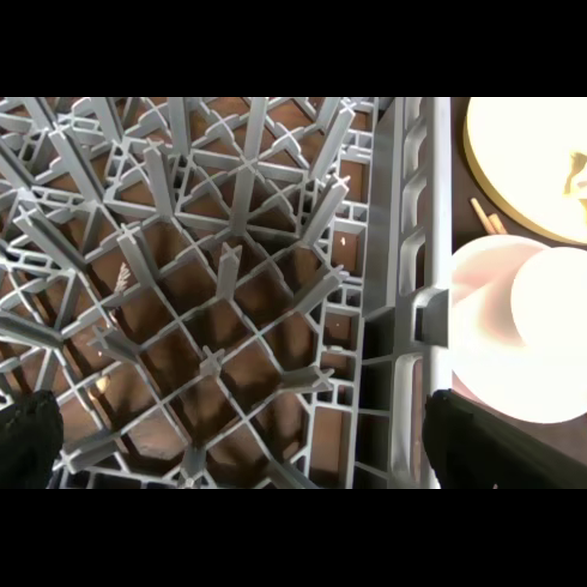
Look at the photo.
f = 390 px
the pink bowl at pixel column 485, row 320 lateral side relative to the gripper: Right.
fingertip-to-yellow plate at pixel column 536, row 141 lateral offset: Right by 10 inches.
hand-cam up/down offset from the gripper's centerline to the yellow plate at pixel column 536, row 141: Up by 1 inch.
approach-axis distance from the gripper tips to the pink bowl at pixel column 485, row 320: 5 inches.
